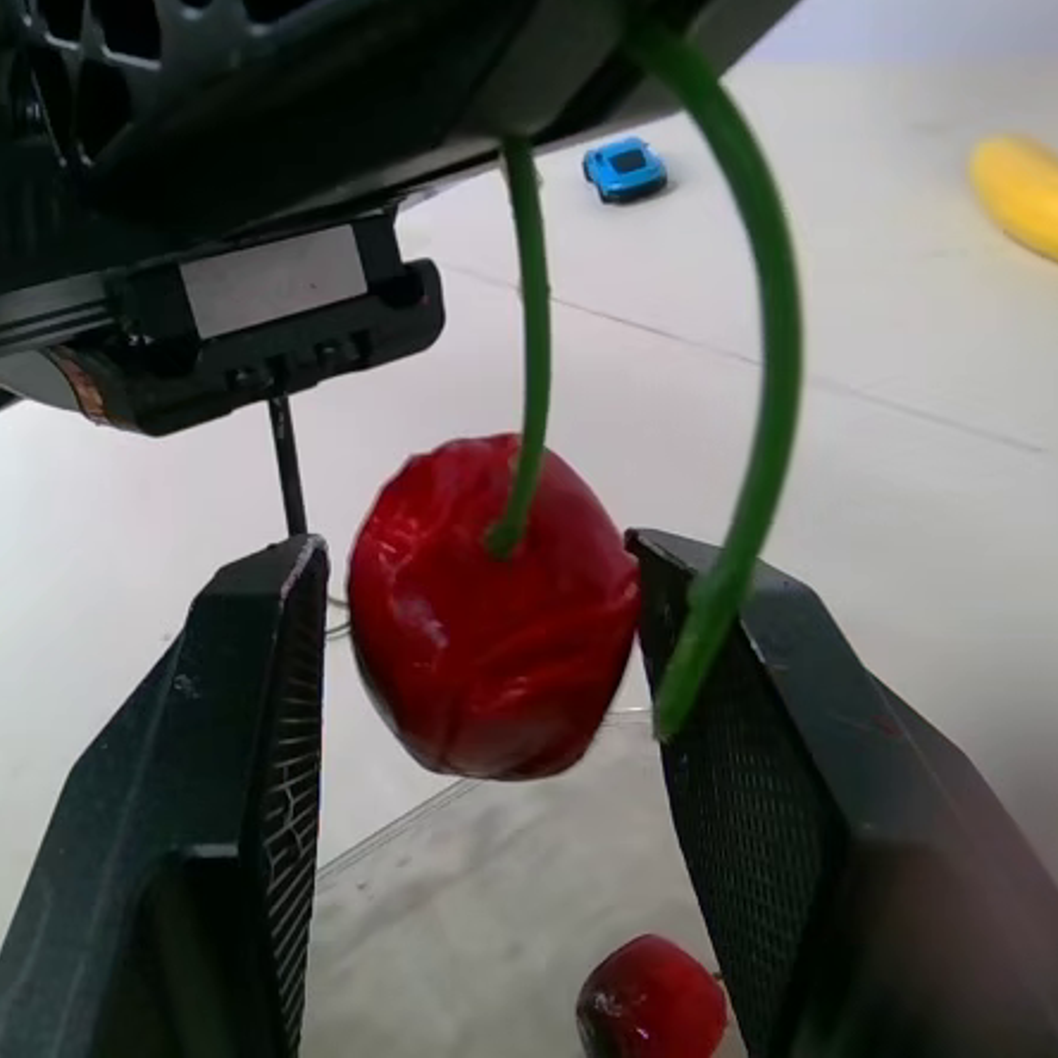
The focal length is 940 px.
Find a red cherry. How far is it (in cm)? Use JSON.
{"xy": [492, 658], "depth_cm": 7.3}
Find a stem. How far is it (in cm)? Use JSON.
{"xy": [506, 532], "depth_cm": 7.5}
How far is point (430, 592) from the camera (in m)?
0.075
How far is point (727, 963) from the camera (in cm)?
7.3
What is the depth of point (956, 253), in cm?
43.5
